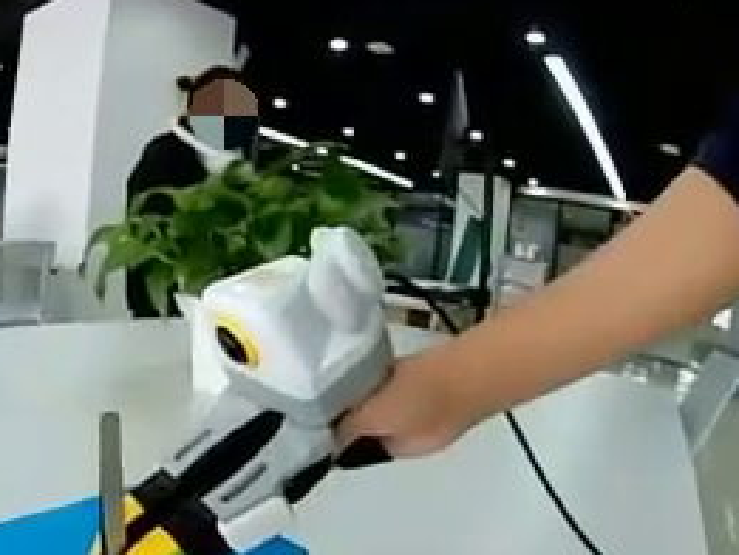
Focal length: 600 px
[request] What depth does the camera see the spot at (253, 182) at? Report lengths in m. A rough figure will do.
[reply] 0.8
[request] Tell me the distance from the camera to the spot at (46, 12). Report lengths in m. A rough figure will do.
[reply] 3.3
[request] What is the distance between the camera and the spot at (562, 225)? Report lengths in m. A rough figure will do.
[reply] 5.7
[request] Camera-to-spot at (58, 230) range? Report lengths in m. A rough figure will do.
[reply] 3.1
